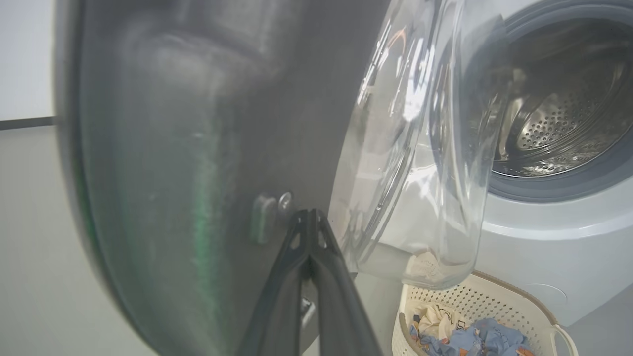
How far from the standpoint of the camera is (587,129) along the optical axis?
373mm

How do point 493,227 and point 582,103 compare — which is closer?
point 582,103

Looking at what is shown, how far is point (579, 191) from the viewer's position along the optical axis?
1.333 feet

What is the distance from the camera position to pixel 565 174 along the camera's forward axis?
1.359 feet

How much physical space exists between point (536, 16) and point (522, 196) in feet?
0.993

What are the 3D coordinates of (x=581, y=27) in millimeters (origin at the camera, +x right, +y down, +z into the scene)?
(361, -227, 305)

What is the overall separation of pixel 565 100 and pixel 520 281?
38.3cm

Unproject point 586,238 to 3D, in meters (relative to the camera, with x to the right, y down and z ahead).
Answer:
(0.488, 0.085, 0.420)

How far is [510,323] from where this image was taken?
0.513 meters

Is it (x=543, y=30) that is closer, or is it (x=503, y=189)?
(x=543, y=30)

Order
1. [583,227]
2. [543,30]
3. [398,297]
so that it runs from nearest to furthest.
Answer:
[543,30]
[583,227]
[398,297]

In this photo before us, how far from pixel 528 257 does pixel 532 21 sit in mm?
434

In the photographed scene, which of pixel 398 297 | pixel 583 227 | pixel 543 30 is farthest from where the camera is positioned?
pixel 398 297

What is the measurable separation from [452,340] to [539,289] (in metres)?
0.242

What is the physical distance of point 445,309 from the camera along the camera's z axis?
529mm

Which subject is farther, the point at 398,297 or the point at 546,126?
the point at 398,297

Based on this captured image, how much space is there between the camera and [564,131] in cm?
39.0

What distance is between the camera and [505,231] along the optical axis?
0.489 meters

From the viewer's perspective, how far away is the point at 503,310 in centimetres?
51.5

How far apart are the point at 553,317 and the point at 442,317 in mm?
206

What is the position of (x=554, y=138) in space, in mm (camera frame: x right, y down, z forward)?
(404, -92, 401)

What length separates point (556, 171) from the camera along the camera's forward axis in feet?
1.376

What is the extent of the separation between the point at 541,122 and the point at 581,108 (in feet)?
0.177
